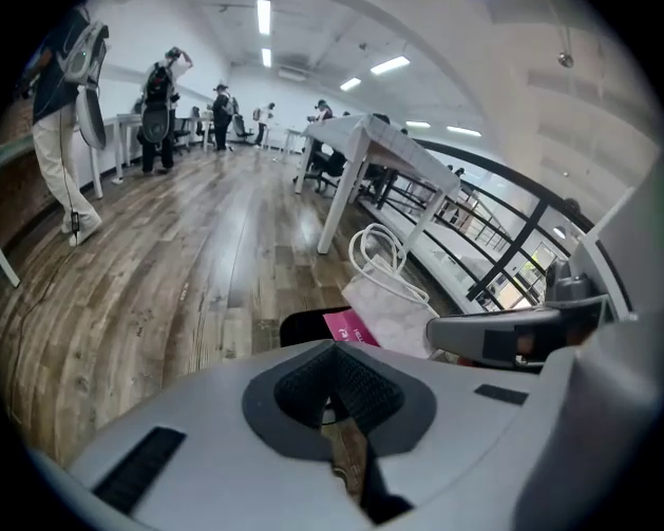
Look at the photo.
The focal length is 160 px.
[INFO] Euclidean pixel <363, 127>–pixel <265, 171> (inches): 82
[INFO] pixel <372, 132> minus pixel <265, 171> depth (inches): -60
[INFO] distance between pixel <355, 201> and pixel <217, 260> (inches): 76
